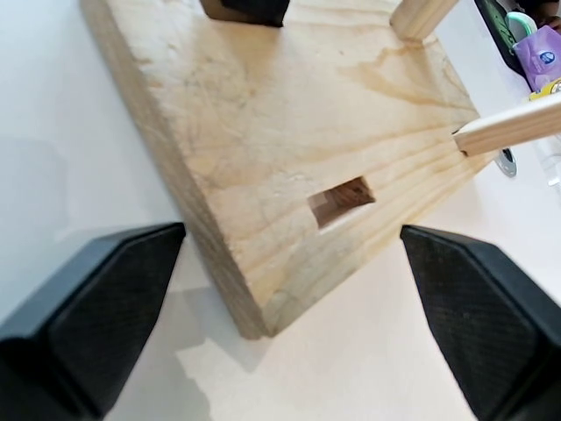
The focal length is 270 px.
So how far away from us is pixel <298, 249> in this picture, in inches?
roughly 3.6 in
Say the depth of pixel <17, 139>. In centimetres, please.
roughly 7.7 cm
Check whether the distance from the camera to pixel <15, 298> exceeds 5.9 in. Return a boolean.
false
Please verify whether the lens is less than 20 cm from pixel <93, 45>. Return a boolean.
true
